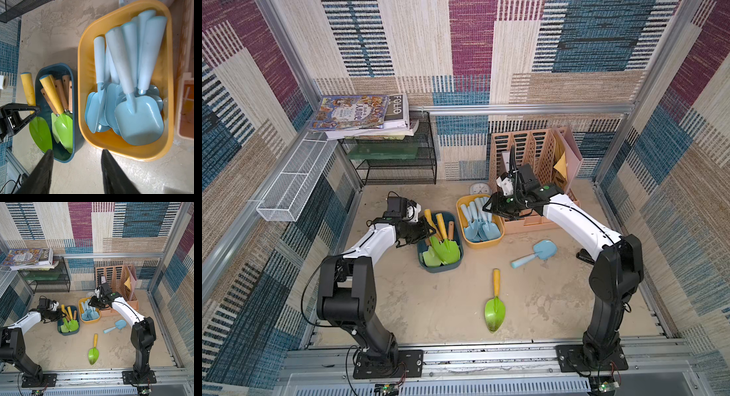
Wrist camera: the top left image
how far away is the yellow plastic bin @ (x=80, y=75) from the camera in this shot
Roughly 24.8 cm.
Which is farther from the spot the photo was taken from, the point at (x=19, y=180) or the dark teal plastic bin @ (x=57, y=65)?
The point at (x=19, y=180).
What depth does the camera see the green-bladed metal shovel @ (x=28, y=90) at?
Roughly 24.7 cm.
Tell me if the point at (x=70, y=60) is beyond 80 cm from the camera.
No.
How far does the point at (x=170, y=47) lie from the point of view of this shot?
Roughly 17.4 cm.
